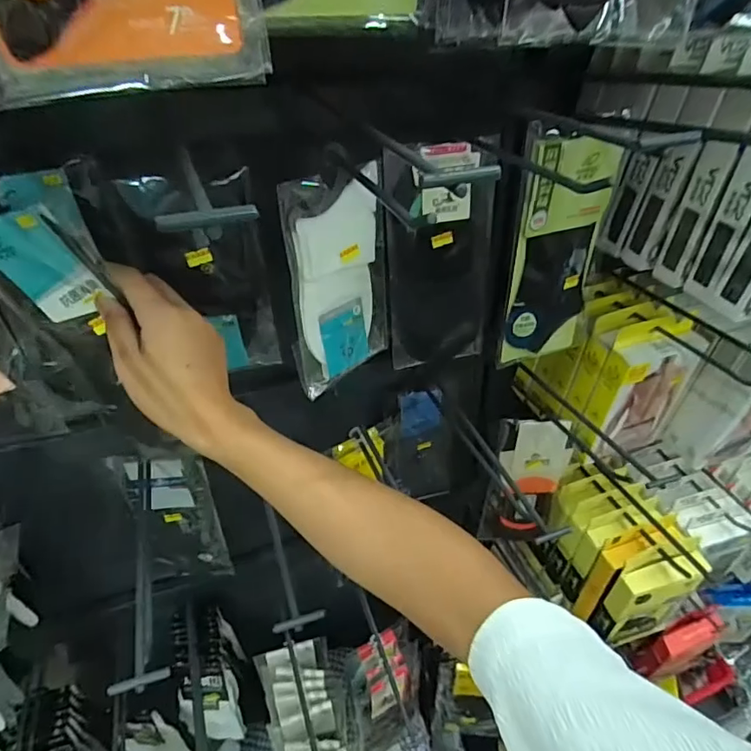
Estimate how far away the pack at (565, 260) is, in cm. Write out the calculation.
Edge pixels: (579, 136), (534, 358)
True size ≈ 23.1 cm
Apparent size = √((579 − 534)² + (358 − 136)²) = 227 px
Focal length ≈ 520 px
Distance from the camera = focal length × true size ÷ apparent size = 520 × 23.1 ÷ 227 = 52.9 cm
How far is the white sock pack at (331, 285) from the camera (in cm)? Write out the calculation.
Edge pixels: (293, 180), (318, 397)
True size ≈ 20.4 cm
Apparent size = √((318 − 293)² + (397 − 180)²) = 218 px
Distance from the camera = focal length × true size ÷ apparent size = 520 × 20.4 ÷ 218 = 48.7 cm
